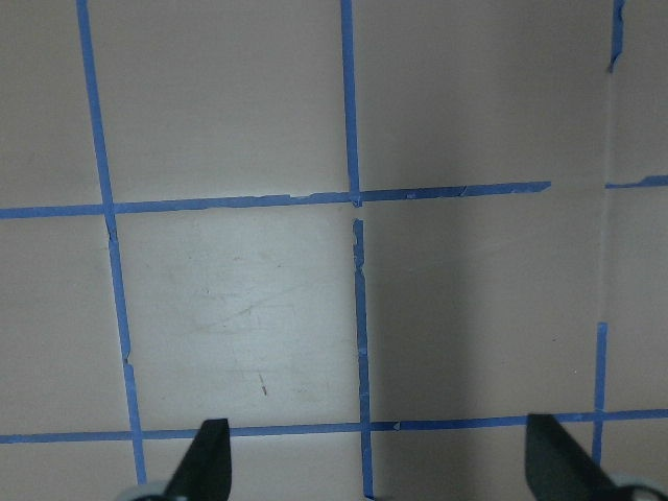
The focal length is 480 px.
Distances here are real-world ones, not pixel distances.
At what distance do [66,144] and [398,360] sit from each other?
1.267ft

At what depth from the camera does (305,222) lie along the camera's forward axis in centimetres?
47.0

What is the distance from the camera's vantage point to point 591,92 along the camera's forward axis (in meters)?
0.45

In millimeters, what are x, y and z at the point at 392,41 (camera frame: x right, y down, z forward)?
(50, -191, 441)

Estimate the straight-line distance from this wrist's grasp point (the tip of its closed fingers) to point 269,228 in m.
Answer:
0.33

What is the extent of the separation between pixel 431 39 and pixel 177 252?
31.3cm

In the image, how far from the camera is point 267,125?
0.46m

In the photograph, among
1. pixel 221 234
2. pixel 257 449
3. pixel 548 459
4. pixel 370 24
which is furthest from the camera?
pixel 257 449

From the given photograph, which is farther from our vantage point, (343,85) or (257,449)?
(257,449)

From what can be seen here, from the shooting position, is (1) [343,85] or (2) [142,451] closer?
(1) [343,85]

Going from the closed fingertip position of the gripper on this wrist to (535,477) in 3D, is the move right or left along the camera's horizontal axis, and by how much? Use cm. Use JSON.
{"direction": "right", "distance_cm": 4.5}

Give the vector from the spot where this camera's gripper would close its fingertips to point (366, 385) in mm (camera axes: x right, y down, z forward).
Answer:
(17, 81, 336)

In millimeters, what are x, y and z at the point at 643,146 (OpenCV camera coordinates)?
(287, -97, 454)

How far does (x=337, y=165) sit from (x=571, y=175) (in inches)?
8.76

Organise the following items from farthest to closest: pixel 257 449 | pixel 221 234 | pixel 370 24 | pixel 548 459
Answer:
pixel 257 449 > pixel 221 234 > pixel 370 24 > pixel 548 459

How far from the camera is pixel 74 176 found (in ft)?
1.52

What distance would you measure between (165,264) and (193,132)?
0.13m

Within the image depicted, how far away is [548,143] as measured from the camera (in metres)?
0.46

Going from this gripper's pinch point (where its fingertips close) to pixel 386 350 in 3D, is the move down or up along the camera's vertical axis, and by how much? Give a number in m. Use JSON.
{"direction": "down", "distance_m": 0.043}

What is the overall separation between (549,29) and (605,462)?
0.44 meters

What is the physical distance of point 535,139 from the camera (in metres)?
0.45

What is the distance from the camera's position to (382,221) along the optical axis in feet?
1.54

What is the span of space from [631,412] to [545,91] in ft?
1.11

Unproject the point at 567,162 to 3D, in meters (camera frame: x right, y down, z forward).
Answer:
(0.217, -0.083, 0.457)

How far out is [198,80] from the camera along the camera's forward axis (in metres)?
0.45

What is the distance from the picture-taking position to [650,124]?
1.477 ft

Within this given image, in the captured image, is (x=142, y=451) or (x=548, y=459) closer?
(x=548, y=459)
